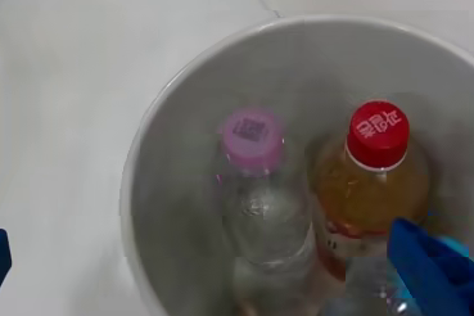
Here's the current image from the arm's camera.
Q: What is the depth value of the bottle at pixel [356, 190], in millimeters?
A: The depth is 295 millimeters.
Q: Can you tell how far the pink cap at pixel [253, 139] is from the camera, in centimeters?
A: 27.4 centimeters or so.
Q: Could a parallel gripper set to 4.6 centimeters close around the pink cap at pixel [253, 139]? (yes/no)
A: yes
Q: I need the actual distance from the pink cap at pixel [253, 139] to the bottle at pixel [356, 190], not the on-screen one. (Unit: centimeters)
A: That's roughly 7.3 centimeters.
